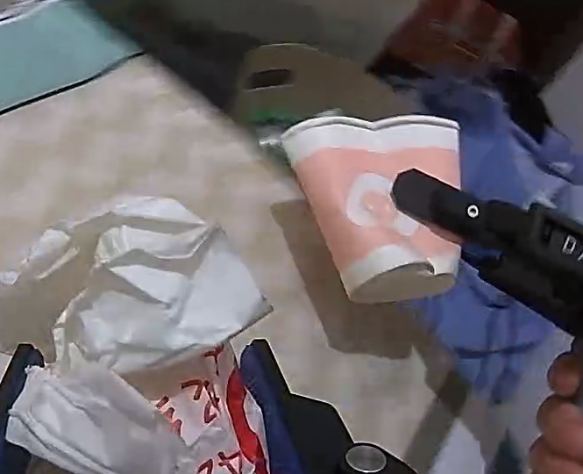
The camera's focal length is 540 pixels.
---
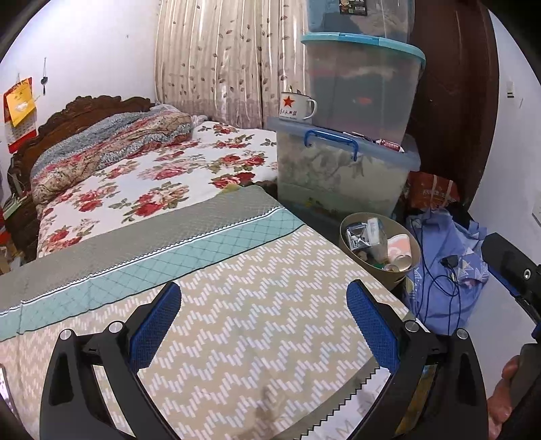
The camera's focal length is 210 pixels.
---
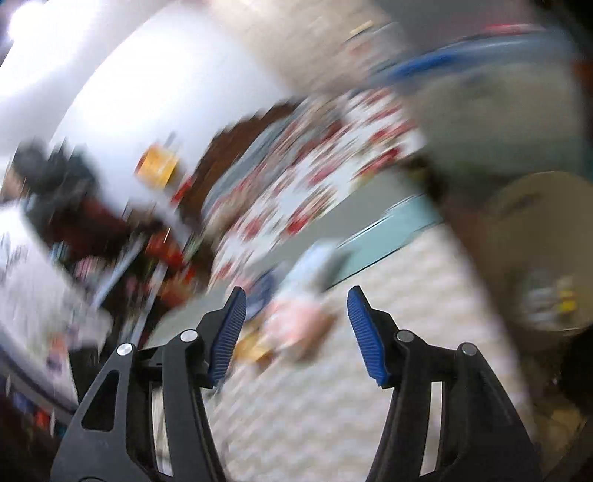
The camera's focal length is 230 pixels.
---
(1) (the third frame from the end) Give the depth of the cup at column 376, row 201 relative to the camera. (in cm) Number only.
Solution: 24.4
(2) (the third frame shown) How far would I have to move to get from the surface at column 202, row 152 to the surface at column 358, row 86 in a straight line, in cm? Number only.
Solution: 167.4
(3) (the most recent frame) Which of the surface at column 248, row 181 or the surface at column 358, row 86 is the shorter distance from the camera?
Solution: surface at column 358, row 86
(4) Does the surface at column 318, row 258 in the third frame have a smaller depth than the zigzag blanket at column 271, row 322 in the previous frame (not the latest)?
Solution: no
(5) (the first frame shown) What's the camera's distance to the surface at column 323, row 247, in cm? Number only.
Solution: 31.1
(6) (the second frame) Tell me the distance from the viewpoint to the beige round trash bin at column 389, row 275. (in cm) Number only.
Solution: 35.7
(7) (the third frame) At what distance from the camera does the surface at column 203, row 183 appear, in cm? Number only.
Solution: 223.9
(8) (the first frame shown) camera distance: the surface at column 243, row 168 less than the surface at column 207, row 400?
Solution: no
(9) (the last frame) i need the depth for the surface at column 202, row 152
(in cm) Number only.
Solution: 217.4
